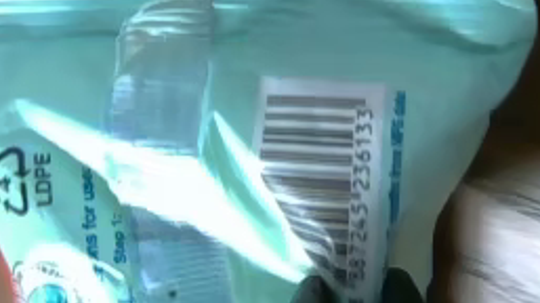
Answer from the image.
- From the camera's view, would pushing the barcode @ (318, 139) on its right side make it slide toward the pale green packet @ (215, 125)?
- yes
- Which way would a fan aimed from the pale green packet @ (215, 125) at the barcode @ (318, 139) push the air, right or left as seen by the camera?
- right
